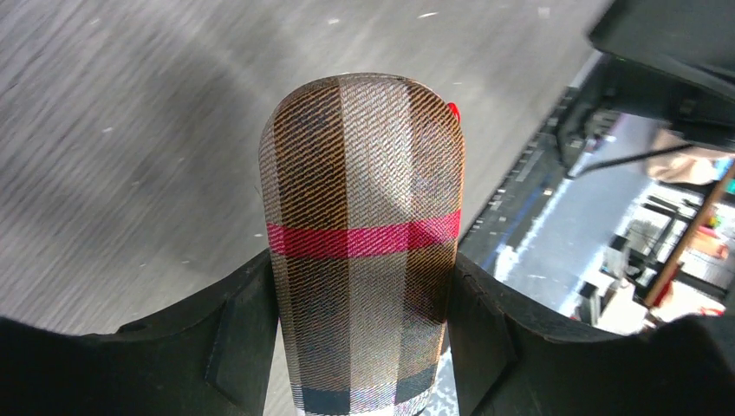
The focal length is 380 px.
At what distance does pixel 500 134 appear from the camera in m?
0.296

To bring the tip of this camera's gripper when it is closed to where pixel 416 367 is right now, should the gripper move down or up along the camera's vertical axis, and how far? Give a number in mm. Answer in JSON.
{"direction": "down", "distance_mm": 37}

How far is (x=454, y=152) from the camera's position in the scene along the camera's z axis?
0.344 feet

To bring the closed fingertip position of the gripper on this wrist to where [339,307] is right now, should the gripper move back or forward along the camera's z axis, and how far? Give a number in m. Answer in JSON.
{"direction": "back", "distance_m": 0.036}

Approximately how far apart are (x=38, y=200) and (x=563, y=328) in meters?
0.154

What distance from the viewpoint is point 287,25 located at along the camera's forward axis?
0.151 meters

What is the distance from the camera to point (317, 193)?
99 millimetres

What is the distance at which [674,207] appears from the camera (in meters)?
2.700

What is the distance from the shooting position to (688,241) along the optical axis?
2.440 m

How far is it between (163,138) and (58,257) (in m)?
0.055

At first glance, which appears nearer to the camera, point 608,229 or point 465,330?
point 465,330

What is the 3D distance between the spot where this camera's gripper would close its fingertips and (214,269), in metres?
0.074

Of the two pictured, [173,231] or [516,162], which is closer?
[173,231]

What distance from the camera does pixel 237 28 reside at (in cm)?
13.9

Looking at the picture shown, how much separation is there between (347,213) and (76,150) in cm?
9.5

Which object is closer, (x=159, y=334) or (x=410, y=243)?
(x=159, y=334)

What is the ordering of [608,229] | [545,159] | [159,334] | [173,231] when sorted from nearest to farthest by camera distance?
[159,334]
[173,231]
[545,159]
[608,229]

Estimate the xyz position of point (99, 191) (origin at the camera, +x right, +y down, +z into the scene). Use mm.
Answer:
(-94, -7, 131)

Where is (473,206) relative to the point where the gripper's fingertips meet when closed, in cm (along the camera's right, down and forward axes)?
(9.2, -2.1, 16.7)

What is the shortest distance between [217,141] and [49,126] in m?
0.053

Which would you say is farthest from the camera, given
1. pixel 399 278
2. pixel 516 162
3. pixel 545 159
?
pixel 545 159

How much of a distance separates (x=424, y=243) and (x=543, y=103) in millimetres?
271

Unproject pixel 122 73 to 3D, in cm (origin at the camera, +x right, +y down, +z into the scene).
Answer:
(-8.0, -4.5, 12.2)

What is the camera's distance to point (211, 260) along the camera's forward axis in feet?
0.562

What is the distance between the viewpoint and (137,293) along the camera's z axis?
155 mm

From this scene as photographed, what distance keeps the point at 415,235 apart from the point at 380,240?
1.1 centimetres

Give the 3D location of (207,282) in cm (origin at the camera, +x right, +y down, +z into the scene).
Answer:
(-7.5, 3.4, 17.5)
